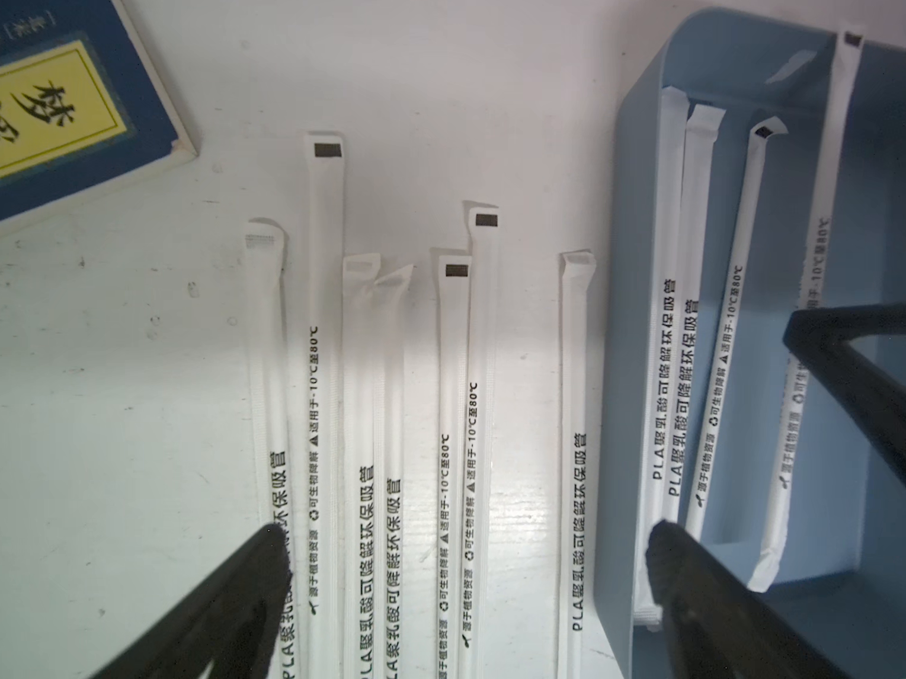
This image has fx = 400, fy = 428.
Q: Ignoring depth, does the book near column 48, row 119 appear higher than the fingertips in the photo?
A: Yes.
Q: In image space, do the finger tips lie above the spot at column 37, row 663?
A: Yes.
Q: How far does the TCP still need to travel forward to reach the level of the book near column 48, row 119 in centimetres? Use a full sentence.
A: In the pointing direction, the distance still to close between the jaws and the book near column 48, row 119 is 8cm.
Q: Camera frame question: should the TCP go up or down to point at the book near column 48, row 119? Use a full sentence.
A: As shown by the wrist cam, the gripper reaches the book near column 48, row 119 in aim by moving up.
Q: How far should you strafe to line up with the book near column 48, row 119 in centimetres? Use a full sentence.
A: The side-to-side move that centers the gripper on the book near column 48, row 119 is 14cm to the left.
